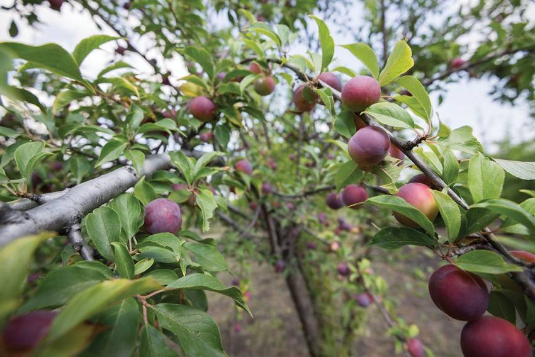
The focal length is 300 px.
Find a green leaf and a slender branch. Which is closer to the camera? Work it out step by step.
Green leaf: at (97, 301), depth ≈ 16.0 cm
Slender branch: at (79, 242), depth ≈ 25.3 cm
Compare the depths: 16.0 < 25.3
Closer: green leaf
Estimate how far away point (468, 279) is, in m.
0.247
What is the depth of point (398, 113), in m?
0.291
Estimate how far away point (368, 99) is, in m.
0.305
